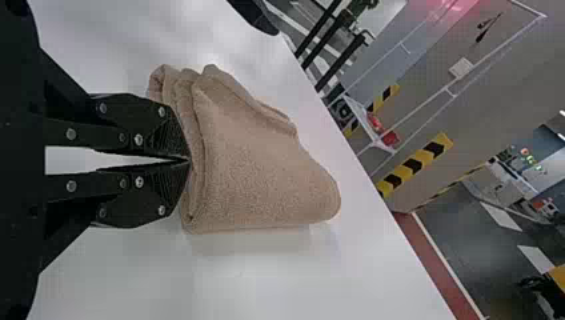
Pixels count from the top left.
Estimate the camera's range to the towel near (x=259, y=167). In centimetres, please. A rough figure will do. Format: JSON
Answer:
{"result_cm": 29}
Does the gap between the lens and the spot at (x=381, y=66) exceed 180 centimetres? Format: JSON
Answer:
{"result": true}
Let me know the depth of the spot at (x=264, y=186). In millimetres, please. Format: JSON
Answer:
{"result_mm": 289}
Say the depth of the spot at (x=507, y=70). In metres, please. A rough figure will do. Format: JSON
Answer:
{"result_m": 1.79}
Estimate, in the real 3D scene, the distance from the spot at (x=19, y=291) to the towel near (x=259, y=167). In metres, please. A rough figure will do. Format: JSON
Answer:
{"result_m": 0.21}
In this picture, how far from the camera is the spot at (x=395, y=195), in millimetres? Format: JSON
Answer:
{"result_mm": 2428}
